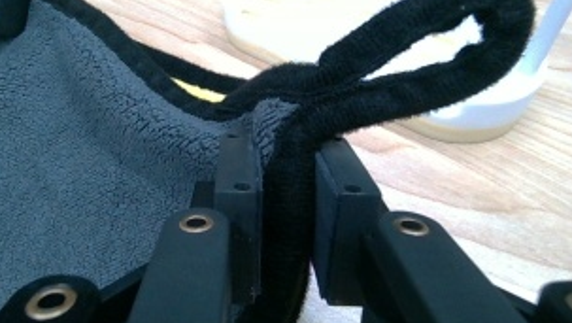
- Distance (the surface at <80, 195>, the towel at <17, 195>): 2.6 cm
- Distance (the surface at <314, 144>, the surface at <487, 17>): 3.8 cm
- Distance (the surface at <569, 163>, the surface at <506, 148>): 2.4 cm
